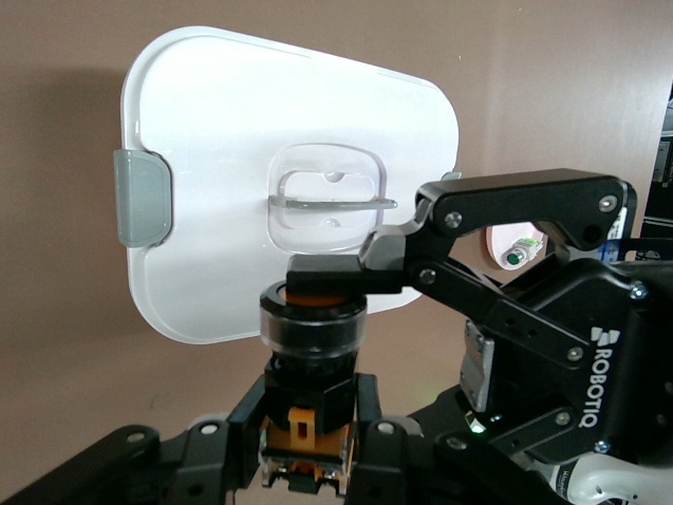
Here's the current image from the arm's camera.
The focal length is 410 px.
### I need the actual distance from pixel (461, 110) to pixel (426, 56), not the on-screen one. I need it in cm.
11.0

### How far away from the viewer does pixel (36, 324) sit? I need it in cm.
39.2

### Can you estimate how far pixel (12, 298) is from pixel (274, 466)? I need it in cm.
37.4

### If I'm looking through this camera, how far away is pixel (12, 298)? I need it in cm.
37.7

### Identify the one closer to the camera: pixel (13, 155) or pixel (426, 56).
pixel (13, 155)

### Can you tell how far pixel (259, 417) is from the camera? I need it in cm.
13.4

